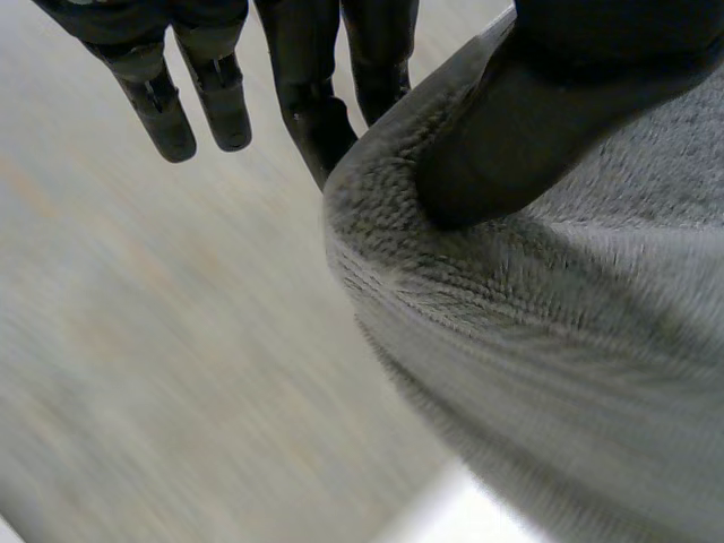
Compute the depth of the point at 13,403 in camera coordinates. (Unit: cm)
46.8 cm.
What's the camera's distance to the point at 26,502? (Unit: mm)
It's roughly 463 mm from the lens.
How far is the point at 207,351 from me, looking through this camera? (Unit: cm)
It's 51.3 cm away.
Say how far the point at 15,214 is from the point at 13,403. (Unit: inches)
Roughly 8.0 in in a straight line.
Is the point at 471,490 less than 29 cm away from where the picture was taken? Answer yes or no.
No
